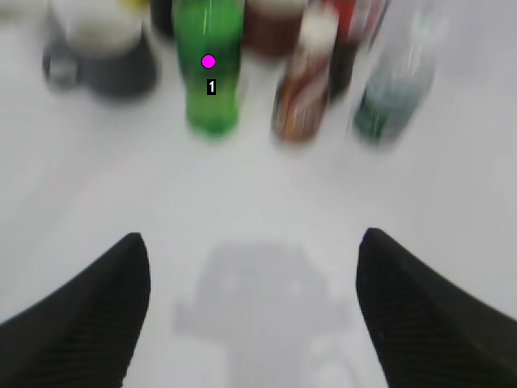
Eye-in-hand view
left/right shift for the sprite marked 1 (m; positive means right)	-0.04
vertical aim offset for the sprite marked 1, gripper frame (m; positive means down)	-0.02
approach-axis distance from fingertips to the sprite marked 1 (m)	0.27
